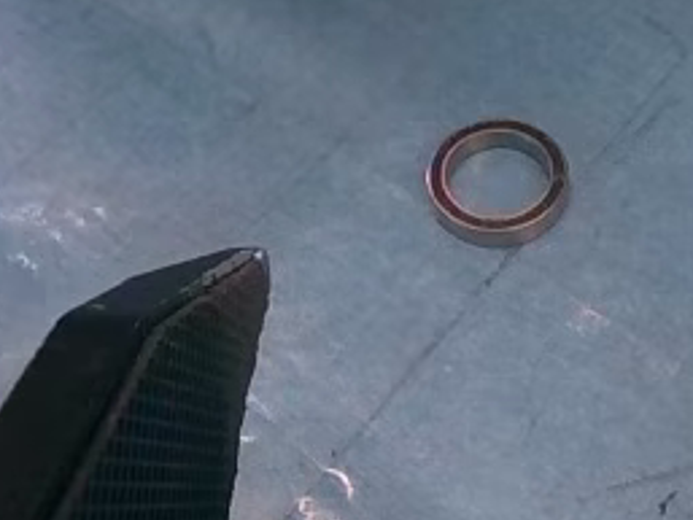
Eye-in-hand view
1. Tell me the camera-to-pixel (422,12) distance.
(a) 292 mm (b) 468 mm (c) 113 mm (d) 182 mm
d
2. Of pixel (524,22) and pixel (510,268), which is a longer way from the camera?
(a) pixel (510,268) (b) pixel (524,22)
b
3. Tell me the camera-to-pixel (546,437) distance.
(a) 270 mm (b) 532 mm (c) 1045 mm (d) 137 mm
d
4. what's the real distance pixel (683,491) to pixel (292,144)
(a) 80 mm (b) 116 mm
a
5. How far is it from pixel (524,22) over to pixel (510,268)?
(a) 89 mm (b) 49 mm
b
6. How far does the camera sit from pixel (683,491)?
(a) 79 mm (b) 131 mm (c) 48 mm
b
